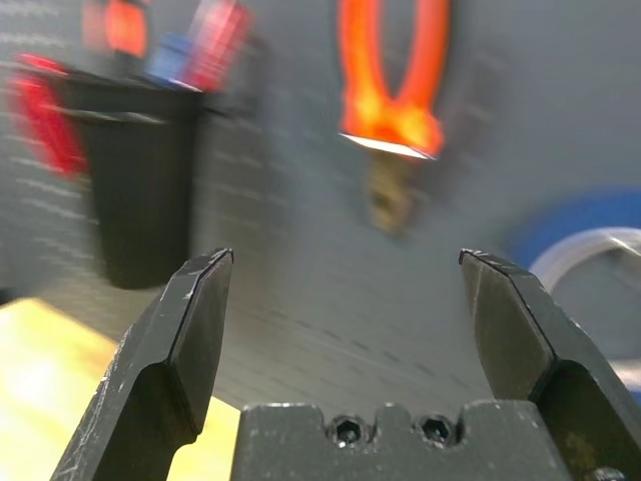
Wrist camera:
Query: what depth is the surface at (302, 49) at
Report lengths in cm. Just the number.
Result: 24
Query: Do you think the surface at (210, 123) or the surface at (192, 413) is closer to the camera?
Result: surface at (192, 413)
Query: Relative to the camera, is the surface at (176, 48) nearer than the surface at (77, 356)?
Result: Yep
